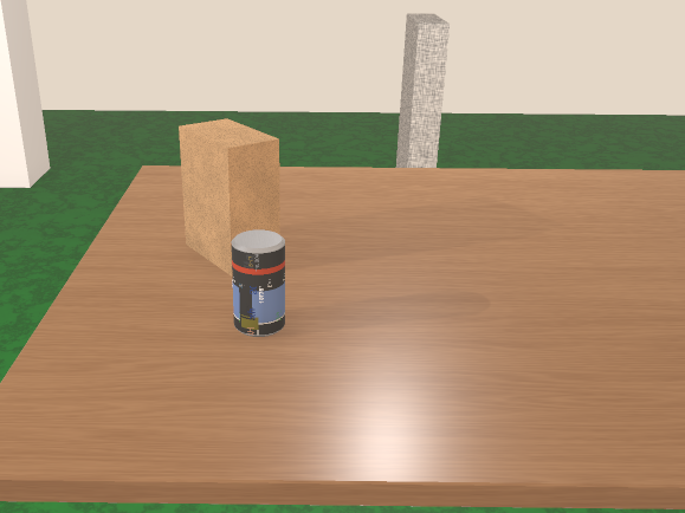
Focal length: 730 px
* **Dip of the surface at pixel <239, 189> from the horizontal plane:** 90 degrees
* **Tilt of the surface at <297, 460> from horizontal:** 0 degrees
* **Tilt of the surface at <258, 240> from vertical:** 90 degrees
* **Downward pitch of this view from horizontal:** 24 degrees
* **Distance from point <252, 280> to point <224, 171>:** 20.7 cm
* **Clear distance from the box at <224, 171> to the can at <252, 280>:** 11.8 cm
